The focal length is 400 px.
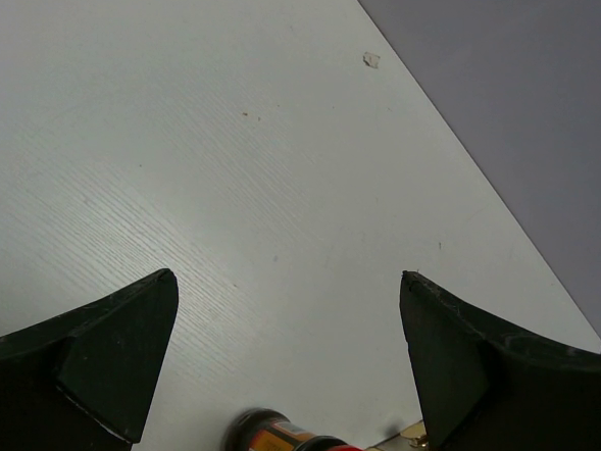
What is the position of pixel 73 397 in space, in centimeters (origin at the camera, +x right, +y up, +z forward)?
(-4.8, -3.6, 8.3)

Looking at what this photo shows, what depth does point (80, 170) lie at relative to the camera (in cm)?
32.3

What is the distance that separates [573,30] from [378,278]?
1.150 feet

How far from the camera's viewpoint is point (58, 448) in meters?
0.08

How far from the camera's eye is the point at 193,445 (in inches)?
13.12

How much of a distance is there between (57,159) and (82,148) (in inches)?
0.82

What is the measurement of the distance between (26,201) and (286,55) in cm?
30.5

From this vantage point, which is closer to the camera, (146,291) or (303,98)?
(146,291)

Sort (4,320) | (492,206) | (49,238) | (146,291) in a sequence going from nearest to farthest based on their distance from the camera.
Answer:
(146,291), (4,320), (49,238), (492,206)

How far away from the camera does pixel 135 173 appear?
34.6 cm

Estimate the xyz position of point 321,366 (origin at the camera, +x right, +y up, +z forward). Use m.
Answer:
(0.022, -0.148, 0.415)

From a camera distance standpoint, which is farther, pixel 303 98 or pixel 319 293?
pixel 303 98

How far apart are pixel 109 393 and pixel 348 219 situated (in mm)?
387

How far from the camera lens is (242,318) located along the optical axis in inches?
14.83

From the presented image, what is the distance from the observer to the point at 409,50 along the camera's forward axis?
558 millimetres

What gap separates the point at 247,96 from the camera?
1.386 feet

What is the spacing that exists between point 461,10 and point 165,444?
56.1 centimetres

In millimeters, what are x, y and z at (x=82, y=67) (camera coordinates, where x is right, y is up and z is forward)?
(-184, 133, 338)

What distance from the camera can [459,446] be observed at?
9.1 cm

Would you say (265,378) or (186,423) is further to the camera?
(265,378)

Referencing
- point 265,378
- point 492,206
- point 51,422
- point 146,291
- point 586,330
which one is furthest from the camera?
point 586,330

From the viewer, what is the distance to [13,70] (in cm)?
31.0

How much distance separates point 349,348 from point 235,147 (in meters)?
0.25
